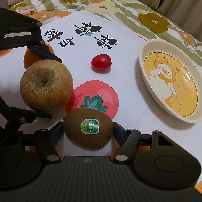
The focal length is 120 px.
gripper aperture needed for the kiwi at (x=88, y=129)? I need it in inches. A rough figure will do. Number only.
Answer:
2
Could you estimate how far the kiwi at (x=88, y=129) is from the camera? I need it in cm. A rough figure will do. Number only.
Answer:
11
